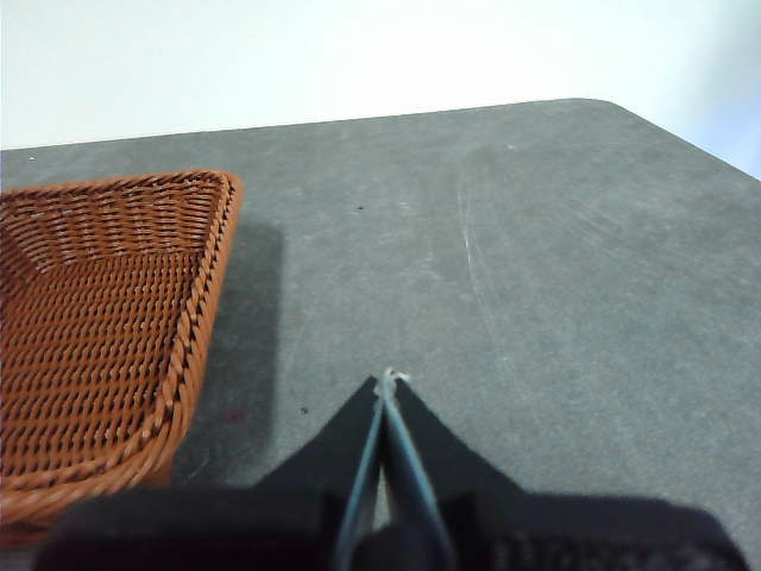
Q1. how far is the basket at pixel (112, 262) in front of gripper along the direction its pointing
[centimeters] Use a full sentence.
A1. For the fingertips to be even with the basket at pixel (112, 262), the arm must advance 27.0 cm.

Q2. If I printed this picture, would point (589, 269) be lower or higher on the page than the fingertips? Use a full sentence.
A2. Point (589, 269) is higher in the picture.

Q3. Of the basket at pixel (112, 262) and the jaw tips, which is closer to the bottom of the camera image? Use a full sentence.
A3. The jaw tips are nearer the bottom of the camera image than the basket at pixel (112, 262).

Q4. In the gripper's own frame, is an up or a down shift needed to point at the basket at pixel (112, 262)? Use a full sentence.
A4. To aim directly at the basket at pixel (112, 262), the end effector must shift, in its own frame, down.

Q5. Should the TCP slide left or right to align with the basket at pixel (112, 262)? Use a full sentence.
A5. In the photo, the basket at pixel (112, 262) is found to the left of the gripper.

